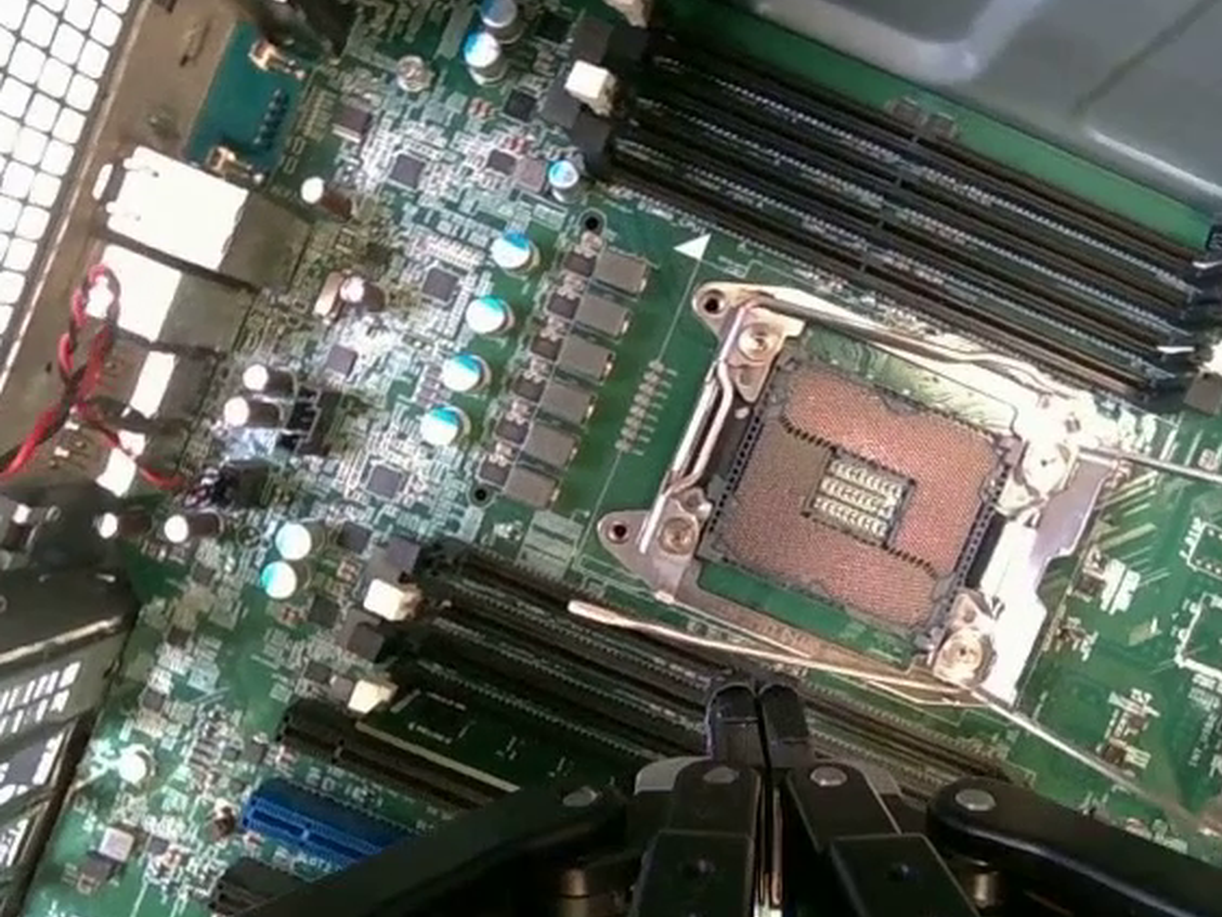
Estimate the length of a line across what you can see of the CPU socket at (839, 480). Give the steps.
True size ≈ 8.5 cm
Edges: (689, 417), (1046, 567)
Size in the image = √((1046 − 689)² + (567 − 417)²) = 387 px
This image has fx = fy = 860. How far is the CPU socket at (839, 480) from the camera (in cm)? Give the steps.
Depth = focal length × true size / size in the image = 860 × 8.5 / 387 = 18.9 cm
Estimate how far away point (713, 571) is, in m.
0.194
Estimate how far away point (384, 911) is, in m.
0.078
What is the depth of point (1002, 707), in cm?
17.7
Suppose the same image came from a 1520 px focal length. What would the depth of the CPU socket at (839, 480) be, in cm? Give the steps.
Depth = focal length × true size / size in the image = 1520 × 8.5 / 387 = 33.4 cm
